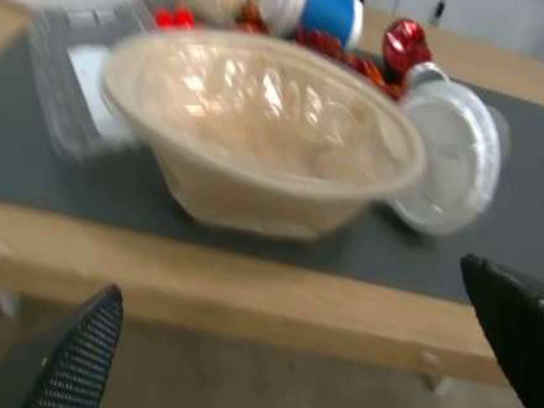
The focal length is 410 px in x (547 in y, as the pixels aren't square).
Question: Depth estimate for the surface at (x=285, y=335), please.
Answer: 9.4 inches

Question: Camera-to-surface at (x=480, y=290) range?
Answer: 4.3 inches

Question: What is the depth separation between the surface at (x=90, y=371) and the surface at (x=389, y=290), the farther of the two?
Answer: 6.8 inches

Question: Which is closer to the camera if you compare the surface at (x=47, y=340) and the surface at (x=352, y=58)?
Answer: The surface at (x=47, y=340)

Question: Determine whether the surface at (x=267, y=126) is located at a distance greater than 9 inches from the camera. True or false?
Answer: True

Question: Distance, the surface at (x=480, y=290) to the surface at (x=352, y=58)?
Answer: 15.8 inches

